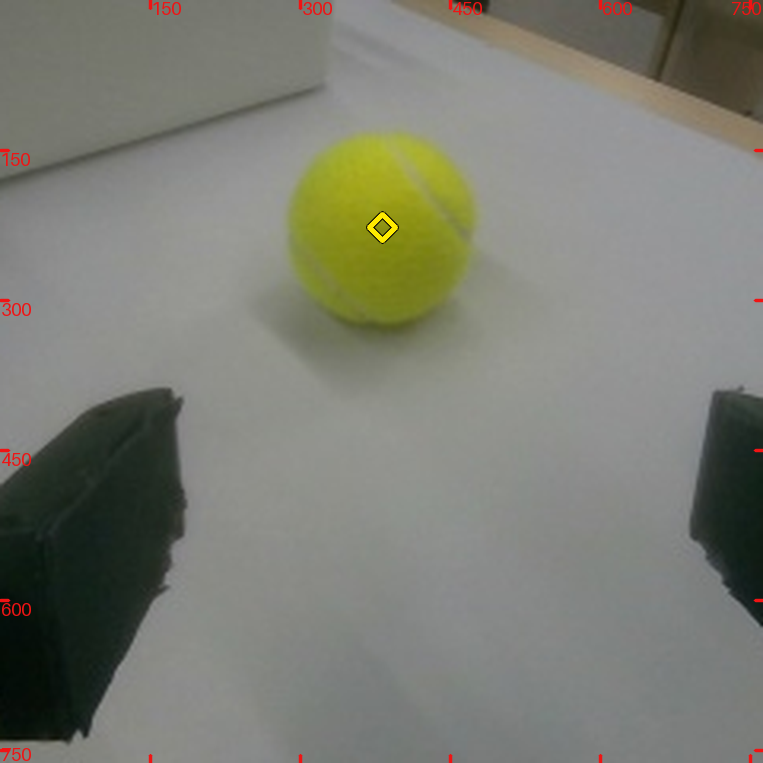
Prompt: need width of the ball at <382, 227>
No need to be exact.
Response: 6 cm

